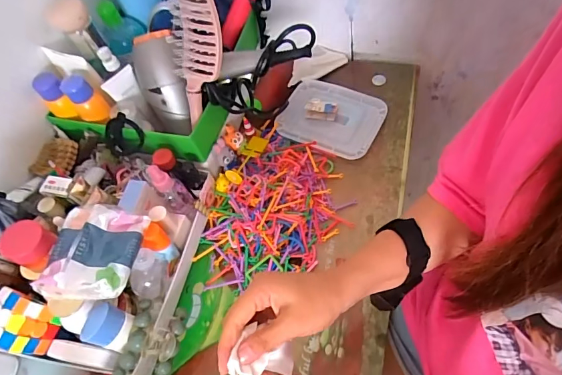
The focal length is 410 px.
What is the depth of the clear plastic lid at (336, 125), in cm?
69.9
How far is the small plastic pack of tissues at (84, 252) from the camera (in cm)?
46.9
